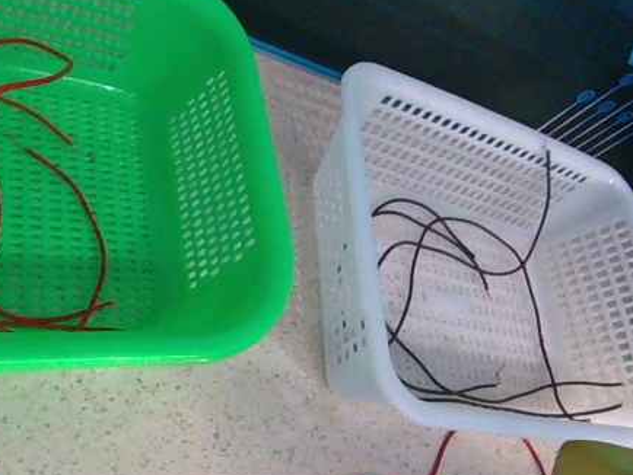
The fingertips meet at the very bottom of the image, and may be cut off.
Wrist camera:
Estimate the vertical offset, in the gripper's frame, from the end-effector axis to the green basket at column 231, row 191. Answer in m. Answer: Down: 0.048 meters
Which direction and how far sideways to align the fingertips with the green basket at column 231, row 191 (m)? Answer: Left: 0.024 meters
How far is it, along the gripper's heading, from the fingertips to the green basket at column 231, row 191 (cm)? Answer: 26.3 centimeters
